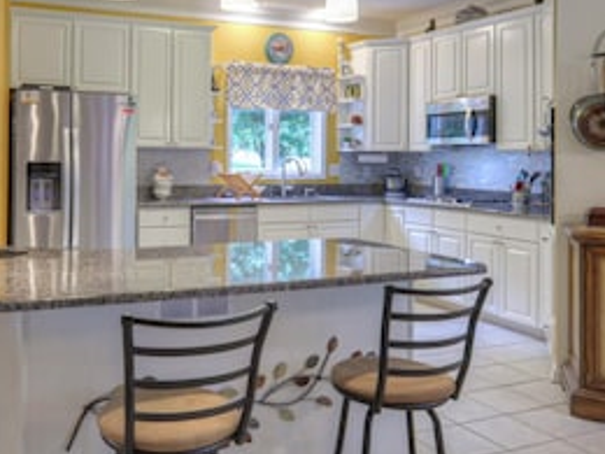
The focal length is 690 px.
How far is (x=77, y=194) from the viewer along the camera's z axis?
4302 mm

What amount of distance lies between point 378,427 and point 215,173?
3.78 meters

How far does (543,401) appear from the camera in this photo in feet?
12.9

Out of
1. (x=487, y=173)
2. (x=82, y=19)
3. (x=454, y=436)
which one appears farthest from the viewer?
(x=487, y=173)

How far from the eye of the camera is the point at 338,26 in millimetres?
6580

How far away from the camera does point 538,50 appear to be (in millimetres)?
5047

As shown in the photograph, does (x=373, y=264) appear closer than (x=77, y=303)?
No

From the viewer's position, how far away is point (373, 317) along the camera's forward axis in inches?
104

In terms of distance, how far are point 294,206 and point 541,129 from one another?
6.53ft

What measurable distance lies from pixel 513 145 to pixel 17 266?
4.05 m

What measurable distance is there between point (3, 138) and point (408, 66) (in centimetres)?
388

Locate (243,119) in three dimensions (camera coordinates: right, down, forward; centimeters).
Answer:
(-57, -100, 628)

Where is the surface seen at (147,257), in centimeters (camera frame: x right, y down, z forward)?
(-58, 11, 255)

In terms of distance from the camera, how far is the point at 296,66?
6.42m

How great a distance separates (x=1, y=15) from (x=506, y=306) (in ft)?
13.0

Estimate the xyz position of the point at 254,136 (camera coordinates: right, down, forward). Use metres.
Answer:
(-0.47, -0.86, 6.37)

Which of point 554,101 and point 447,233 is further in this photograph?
point 447,233

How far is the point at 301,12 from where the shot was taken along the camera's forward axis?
6166 mm

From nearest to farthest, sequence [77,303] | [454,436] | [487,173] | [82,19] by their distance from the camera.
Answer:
1. [77,303]
2. [454,436]
3. [82,19]
4. [487,173]

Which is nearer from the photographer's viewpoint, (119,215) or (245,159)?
(119,215)

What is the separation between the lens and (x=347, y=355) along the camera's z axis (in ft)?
8.57

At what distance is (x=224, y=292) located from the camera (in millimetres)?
2000

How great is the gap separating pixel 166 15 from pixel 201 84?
0.70 m
